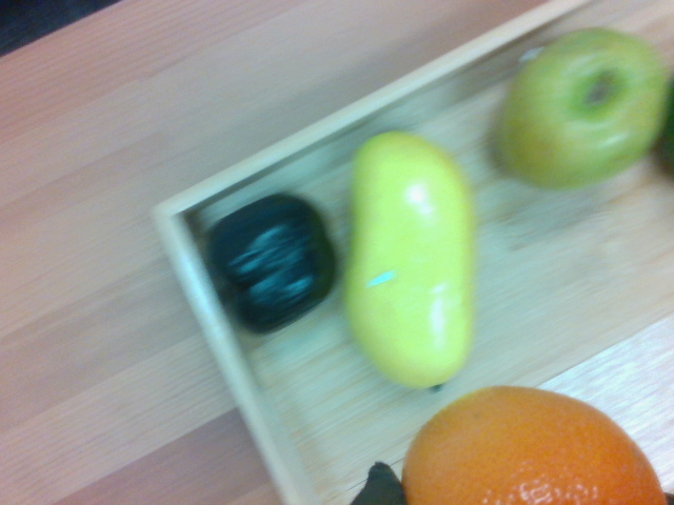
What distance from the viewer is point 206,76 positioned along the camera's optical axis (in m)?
0.323

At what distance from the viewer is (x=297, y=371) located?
319mm

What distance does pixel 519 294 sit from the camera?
0.319 meters

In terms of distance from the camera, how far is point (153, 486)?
320 mm

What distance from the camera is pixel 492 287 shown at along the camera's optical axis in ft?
1.045

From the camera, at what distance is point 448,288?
0.901ft

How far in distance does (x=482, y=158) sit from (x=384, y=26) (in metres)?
0.083

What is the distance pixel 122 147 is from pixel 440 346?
18.3cm

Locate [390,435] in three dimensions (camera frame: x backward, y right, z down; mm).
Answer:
(-321, 26, 95)

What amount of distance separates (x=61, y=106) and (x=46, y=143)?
2.0cm

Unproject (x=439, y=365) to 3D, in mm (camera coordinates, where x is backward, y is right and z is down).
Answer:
(-277, 44, 52)

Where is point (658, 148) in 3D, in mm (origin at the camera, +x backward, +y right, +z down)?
(-319, 159, -48)

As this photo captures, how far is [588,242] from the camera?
321 mm

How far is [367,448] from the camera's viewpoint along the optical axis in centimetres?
32.1

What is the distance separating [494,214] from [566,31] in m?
0.098

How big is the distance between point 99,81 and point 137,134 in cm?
3.2

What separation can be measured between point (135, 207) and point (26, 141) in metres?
0.062

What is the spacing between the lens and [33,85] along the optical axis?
31.9 cm
